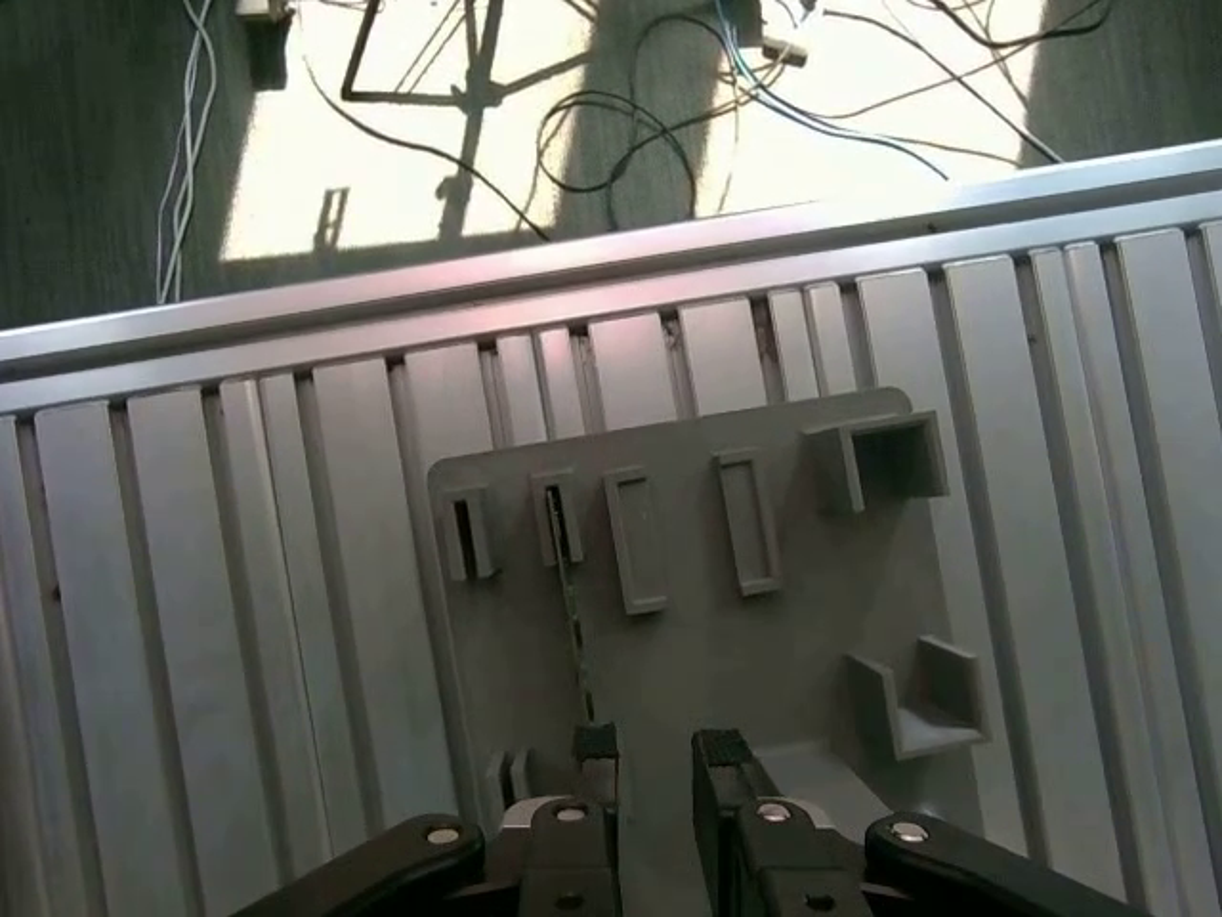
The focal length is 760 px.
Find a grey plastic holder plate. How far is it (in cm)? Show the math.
Pixel: (728, 593)
Endpoints: (451, 706), (946, 624)
Span in pixels = √((946 - 451)² + (706 - 624)²) = 502 px
True span ≈ 21.1 cm
Depth = focal length × true span / span in pixels = 760 × 21.1 / 502 = 31.9 cm
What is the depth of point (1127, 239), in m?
0.33
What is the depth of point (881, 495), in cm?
31.8
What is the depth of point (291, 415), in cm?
32.1
